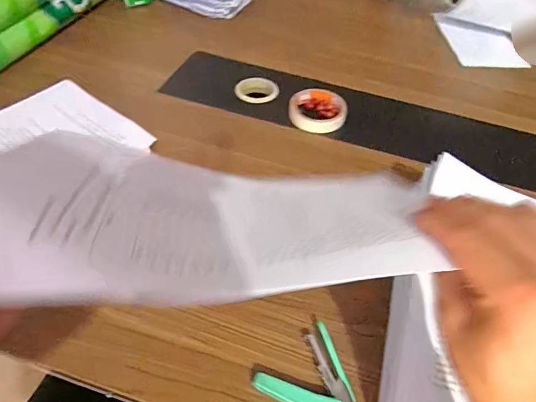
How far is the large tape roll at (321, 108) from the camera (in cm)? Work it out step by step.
Endpoints: (288, 111), (347, 111)
Real span: about 9.7 cm
Apparent span = 347 - 288 = 59 px
Focal length: about 390 px
Distance = focal length * real span / apparent span = 390 * 9.7 / 59 = 64.1 cm
